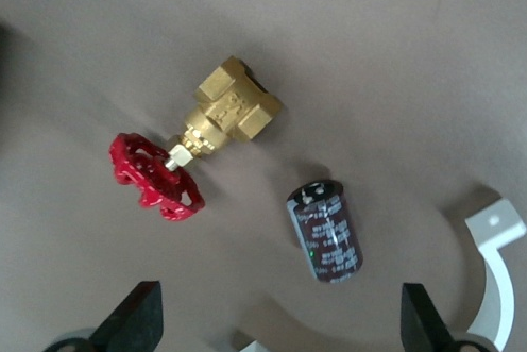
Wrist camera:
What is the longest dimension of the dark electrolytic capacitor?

5.3 centimetres

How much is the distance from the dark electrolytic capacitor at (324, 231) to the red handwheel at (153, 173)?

8.5 centimetres

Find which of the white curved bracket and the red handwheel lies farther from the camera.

the white curved bracket

